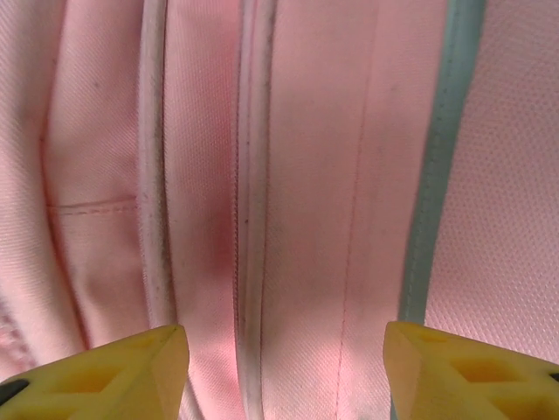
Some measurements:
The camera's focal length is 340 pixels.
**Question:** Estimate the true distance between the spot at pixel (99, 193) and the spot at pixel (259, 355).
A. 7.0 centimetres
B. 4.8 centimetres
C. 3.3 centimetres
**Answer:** A. 7.0 centimetres

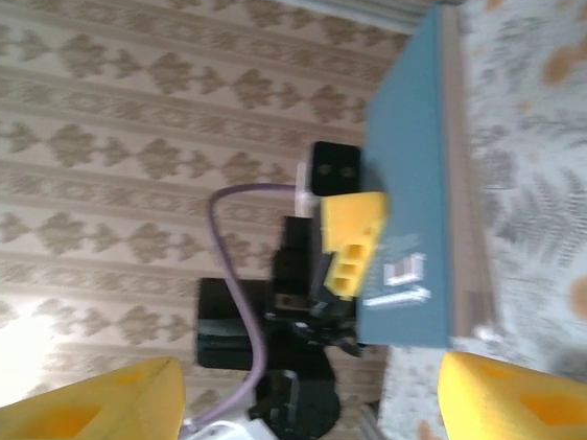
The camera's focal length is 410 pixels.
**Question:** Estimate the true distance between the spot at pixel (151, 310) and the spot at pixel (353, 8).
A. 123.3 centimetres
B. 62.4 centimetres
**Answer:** B. 62.4 centimetres

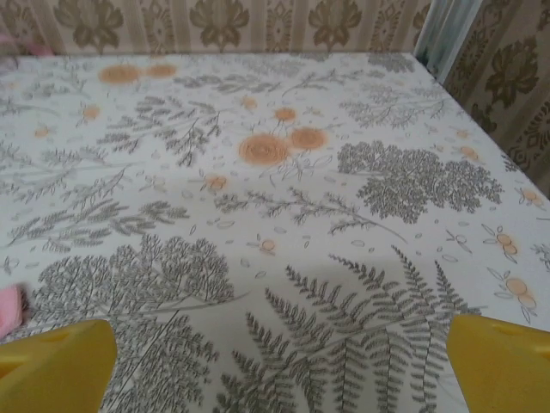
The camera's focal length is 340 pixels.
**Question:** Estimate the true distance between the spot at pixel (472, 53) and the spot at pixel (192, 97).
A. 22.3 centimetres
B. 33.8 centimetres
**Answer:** B. 33.8 centimetres

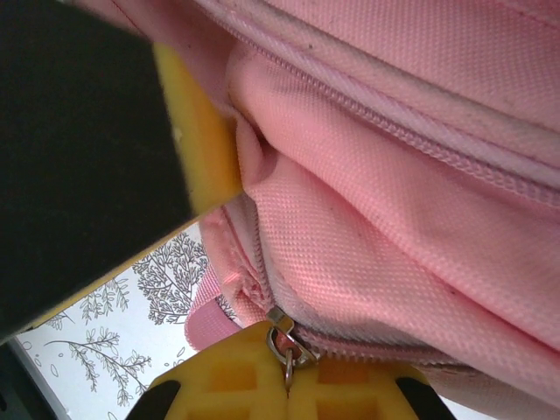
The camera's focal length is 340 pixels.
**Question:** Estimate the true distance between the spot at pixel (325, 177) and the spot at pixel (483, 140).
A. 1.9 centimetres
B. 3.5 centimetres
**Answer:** B. 3.5 centimetres

